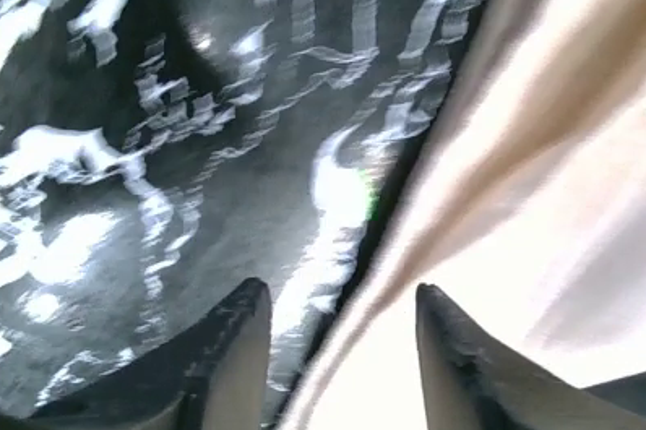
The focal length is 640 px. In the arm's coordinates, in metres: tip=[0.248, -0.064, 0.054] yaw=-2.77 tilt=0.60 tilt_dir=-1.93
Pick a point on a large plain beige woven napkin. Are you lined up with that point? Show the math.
Large plain beige woven napkin: pixel (635, 187)
Spot straight below the gripper: (279, 213)
Offset right in the image ≈ 0.147 m
Offset up in the image ≈ -0.014 m (as if seen from straight overhead; perspective puts the point's pixel above the landing spot)
Image right, in the arm's axes = (cos(yaw), sin(yaw)) = (cos(-2.77), sin(-2.77)) = (-0.932, -0.363)
Image up, in the arm's axes = (-sin(yaw), cos(yaw)) = (0.363, -0.932)
Move = offset right × image right + offset up × image up = 0.147 × (-0.932, -0.363) + (-0.014) × (0.363, -0.932) = (-0.142, -0.040) m
New position = tip + move = (0.248, -0.064) + (-0.142, -0.040) = (0.106, -0.104) m
Length of the move = √((-0.142)² + (-0.040)²) = 0.148 m
Lined up (within 0.02 m)? 0.148 ≥ 0.02, so no
